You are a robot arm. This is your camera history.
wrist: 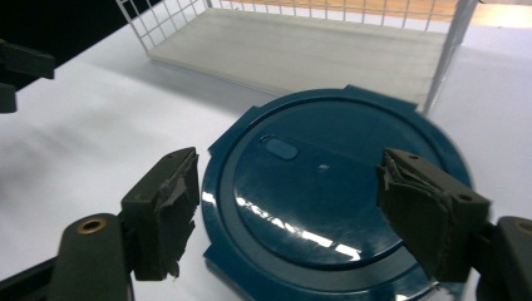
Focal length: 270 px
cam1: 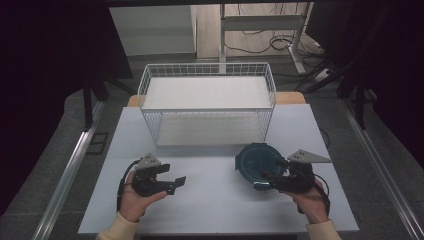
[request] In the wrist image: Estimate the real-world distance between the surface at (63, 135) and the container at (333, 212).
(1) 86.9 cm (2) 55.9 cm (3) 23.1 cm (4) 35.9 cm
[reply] (4)
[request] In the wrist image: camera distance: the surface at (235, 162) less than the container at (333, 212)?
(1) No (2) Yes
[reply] (1)
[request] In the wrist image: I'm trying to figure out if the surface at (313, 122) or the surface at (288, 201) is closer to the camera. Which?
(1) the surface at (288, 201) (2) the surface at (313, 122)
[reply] (1)
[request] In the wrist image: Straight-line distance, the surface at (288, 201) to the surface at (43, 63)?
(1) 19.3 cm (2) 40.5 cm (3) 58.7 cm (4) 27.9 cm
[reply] (4)
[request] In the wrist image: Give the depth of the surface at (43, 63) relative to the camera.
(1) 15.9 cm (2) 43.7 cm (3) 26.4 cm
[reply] (3)
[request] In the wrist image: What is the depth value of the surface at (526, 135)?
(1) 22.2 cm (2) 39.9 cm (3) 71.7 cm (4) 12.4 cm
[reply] (1)
